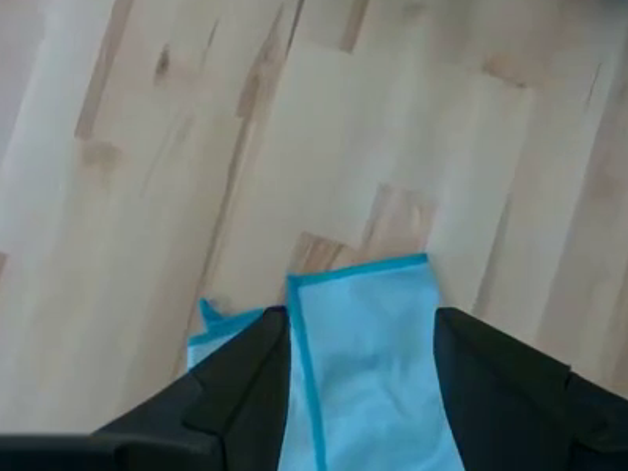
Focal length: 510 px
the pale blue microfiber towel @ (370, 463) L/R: Right.
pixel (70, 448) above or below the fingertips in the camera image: Below.
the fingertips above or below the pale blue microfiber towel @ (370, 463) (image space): Above.
